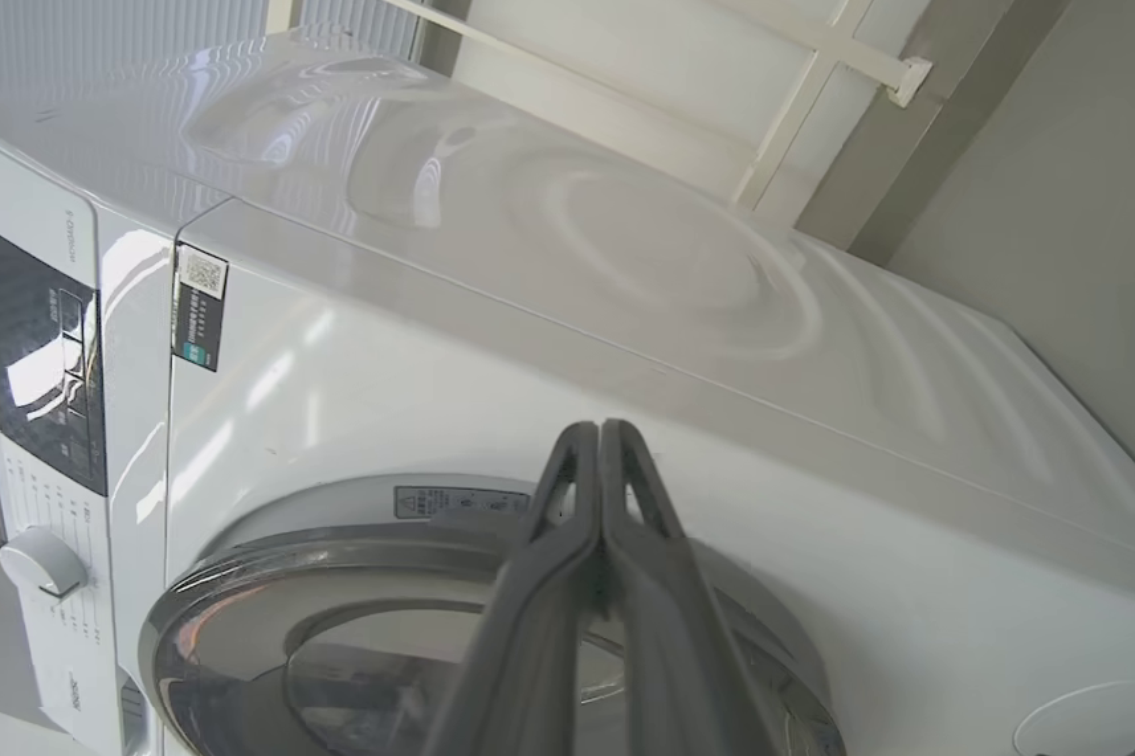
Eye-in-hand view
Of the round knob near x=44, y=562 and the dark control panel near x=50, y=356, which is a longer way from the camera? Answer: The round knob.
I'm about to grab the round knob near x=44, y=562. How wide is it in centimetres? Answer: ~5.4 cm.
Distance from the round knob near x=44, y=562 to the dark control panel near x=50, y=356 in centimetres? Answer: ~17.9 cm.
